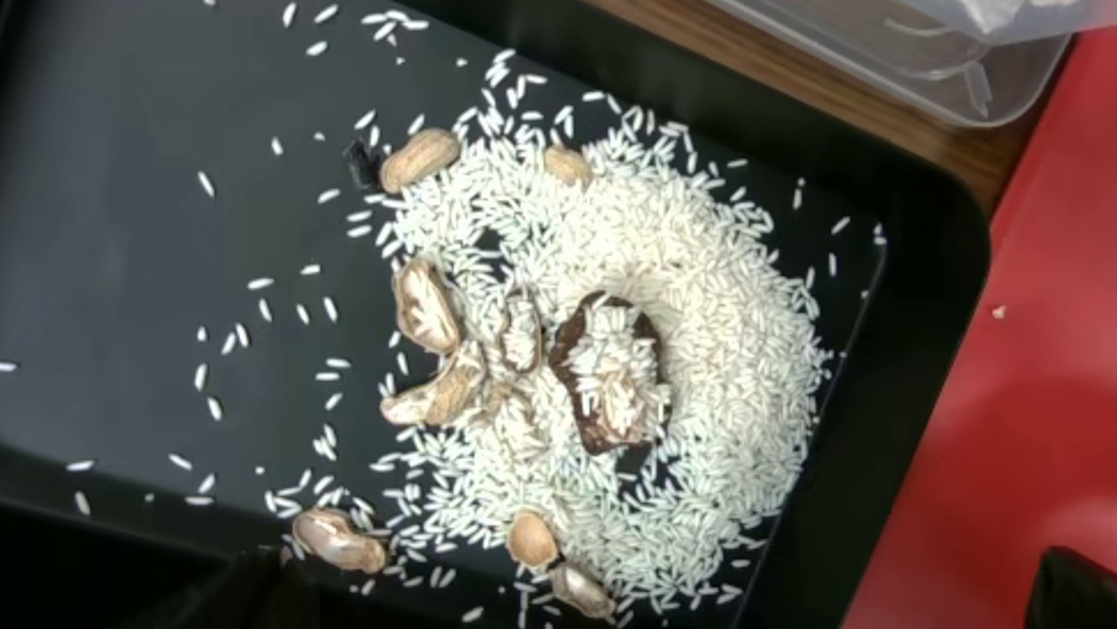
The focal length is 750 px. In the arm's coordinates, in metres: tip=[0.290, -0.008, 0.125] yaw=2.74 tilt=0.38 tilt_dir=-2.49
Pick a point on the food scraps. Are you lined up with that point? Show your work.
Food scraps: at (590, 367)
Going straight down, the gripper lands at: (591, 402)
Gap right in the image ≈ -0.001 m
Gap up in the image ≈ 0.009 m
Image right, in the arm's axes = (cos(yaw), sin(yaw)) = (cos(2.74), sin(2.74)) = (-0.920, 0.391)
Image up, in the arm's axes = (-sin(yaw), cos(yaw)) = (-0.391, -0.920)
Move = gap right · image right + gap up · image up = -0.001 · (-0.920, 0.391) + 0.009 · (-0.391, -0.920) = (-0.003, -0.009) m
Goal = tip + move = (0.290, -0.008) + (-0.003, -0.009) = (0.287, -0.017) m
Distance to move = √((-0.003)² + (-0.009)²) = 0.009 m
Lined up (within 0.02 m)? 0.009 < 0.02, so yes
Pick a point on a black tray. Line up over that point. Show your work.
Black tray: at (72, 180)
Going straight down, the gripper lands at: (591, 402)
Gap right in the image ≈ -0.131 m
Gap up in the image ≈ 0.057 m
Image right, in the arm's axes = (cos(yaw), sin(yaw)) = (cos(2.74), sin(2.74)) = (-0.920, 0.391)
Image up, in the arm's axes = (-sin(yaw), cos(yaw)) = (-0.391, -0.920)
Move = gap right · image right + gap up · image up = -0.131 · (-0.920, 0.391) + 0.057 · (-0.391, -0.920) = (0.098, -0.104) m
Goal = tip + move = (0.290, -0.008) + (0.098, -0.104) = (0.388, -0.112) m
Distance to move = √(0.098² + (-0.104)²) = 0.143 m
Lined up to begin with (within 0.02 m)? 0.143 ≥ 0.02, so no
